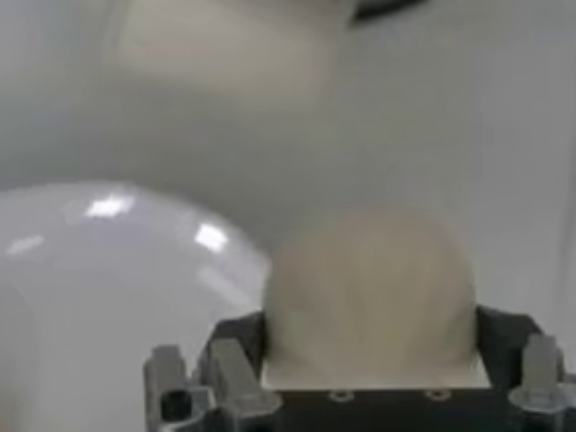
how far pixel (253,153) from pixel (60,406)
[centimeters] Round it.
about 19 cm
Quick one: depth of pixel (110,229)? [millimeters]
about 403 mm
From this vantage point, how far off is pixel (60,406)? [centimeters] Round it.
about 41 cm
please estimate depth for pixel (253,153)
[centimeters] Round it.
about 44 cm
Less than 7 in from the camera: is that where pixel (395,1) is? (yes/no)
no
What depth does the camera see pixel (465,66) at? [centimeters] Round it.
about 47 cm
